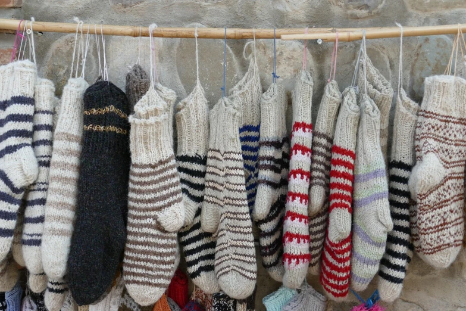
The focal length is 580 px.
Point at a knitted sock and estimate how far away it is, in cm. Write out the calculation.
Pixel: (100, 193)
Edge pixels: (91, 302), (109, 82)
Apparent size = √((109 - 91)² + (302 - 82)²) = 221 px
Actual size ≈ 40.0 cm
Distance = focal length · actual size / apparent size = 580 · 40.0 / 221 = 105.0 cm
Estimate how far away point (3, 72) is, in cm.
108.7
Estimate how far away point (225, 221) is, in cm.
108.3
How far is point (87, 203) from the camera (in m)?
1.04
